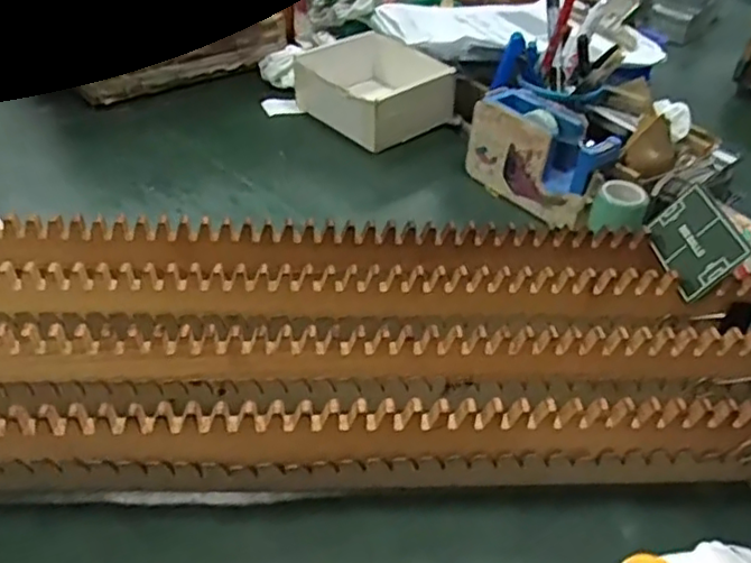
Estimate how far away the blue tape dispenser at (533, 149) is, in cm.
64.8
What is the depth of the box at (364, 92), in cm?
77.7
